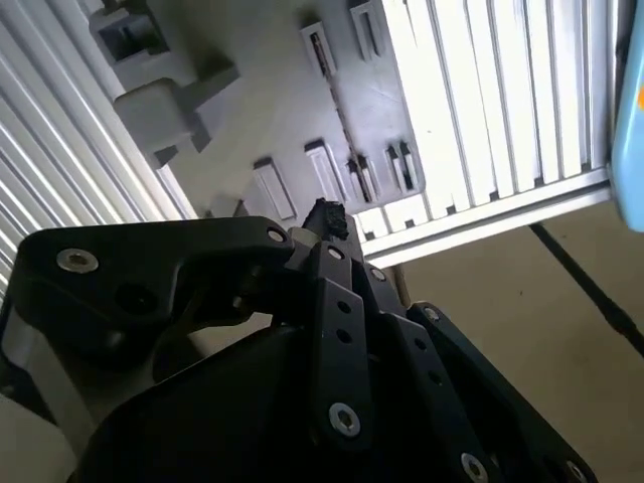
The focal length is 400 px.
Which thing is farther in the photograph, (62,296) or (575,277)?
(575,277)

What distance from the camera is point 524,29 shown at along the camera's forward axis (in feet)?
0.958

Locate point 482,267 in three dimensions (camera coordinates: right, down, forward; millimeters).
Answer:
(555, 91, 1364)

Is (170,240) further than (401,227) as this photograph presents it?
No

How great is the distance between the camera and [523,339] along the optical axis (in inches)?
60.45

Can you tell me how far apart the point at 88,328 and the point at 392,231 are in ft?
1.114

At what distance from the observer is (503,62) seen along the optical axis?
11.96 inches

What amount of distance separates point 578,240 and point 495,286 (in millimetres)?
299

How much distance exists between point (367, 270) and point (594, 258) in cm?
142.6

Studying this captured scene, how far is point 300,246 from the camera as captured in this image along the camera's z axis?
0.395ft

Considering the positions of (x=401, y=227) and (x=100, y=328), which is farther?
(x=401, y=227)

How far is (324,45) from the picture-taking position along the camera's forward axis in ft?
0.896

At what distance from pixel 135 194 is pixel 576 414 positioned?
2.031 meters

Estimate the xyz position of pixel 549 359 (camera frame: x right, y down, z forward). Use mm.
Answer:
(913, 475, 1573)

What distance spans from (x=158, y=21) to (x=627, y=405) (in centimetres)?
215.9

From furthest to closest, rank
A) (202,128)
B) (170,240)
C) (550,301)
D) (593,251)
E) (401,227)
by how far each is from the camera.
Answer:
(550,301) → (593,251) → (401,227) → (202,128) → (170,240)

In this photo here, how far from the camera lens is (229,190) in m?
0.355

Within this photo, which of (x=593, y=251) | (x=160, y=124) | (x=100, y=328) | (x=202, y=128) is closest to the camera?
(x=100, y=328)

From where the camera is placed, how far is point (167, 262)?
80 millimetres

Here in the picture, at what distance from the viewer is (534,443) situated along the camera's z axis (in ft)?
0.264

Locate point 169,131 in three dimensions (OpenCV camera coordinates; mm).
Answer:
(-73, -53, 191)

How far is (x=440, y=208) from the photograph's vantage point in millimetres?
369

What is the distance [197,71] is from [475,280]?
1.291 meters
